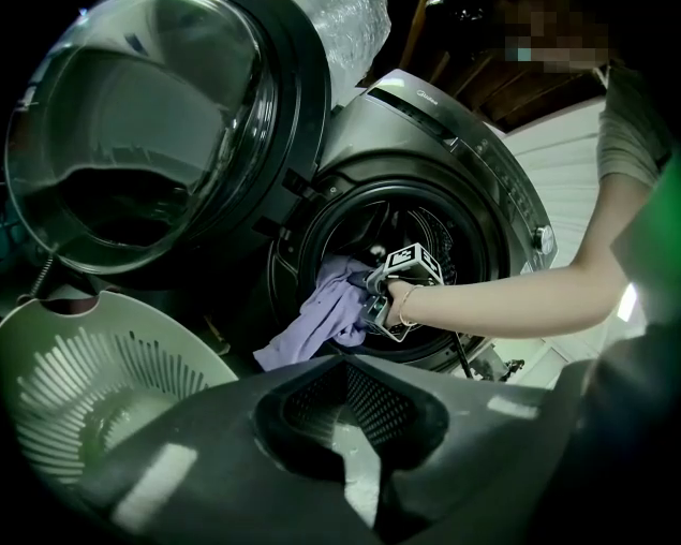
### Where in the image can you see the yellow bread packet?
Not in view

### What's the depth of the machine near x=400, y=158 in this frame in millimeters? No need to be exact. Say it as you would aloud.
Two hundred thirty millimetres

